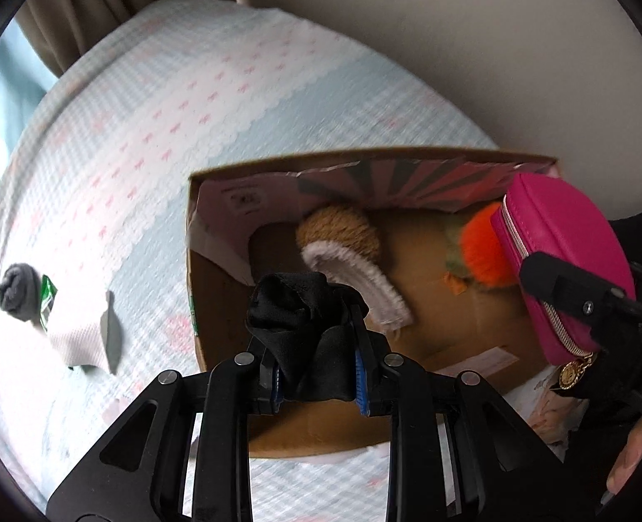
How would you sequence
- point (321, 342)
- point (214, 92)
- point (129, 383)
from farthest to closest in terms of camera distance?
point (214, 92)
point (129, 383)
point (321, 342)

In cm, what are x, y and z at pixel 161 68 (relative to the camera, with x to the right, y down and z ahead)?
(-26.7, -31.5, 26.9)

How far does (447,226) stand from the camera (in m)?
0.243

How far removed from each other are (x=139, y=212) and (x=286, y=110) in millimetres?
224

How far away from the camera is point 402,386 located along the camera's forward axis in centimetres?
6.6

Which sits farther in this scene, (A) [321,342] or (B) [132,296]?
(B) [132,296]

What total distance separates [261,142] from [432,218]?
212 millimetres

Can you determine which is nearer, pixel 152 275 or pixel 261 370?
pixel 261 370

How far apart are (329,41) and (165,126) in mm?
287

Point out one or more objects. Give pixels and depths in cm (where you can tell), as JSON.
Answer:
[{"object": "open cardboard box", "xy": [285, 433]}, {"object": "black rolled sock", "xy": [304, 325], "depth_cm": 9.0}, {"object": "grey rolled sock", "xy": [17, 291]}, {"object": "white cloth", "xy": [77, 329]}, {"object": "orange fluffy toy", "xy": [480, 254]}, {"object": "tan plush slipper", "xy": [341, 242], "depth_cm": 20.8}]

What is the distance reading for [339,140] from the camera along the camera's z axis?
284 millimetres

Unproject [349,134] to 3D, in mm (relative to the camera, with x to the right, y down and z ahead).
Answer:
(35, -155, 287)

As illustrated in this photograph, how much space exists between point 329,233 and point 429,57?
346mm

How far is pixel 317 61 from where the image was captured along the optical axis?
295 mm

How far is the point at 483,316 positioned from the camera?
0.236 metres

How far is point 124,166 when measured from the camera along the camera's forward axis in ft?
0.831

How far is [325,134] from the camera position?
11.17 inches

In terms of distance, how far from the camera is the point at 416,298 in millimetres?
237
